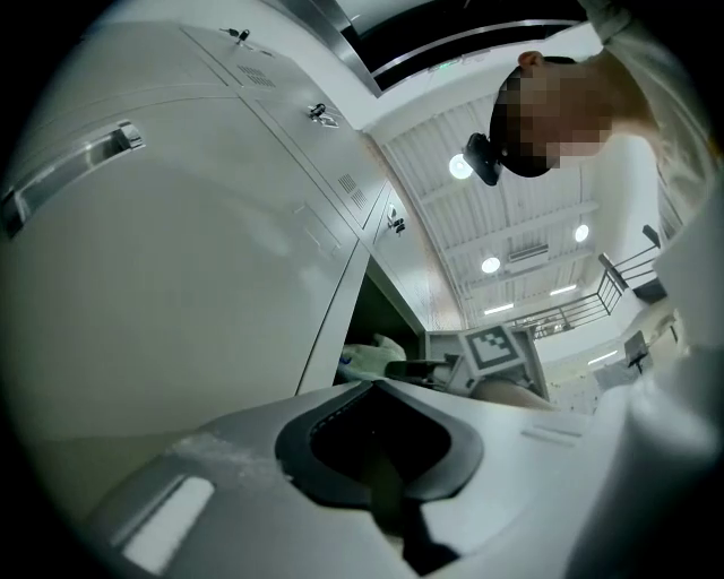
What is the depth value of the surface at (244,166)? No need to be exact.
11 cm
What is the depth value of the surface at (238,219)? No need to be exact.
10 cm
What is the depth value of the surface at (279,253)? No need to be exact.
13 cm
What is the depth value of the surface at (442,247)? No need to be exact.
402 cm
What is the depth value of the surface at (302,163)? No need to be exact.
18 cm
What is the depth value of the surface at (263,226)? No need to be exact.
12 cm
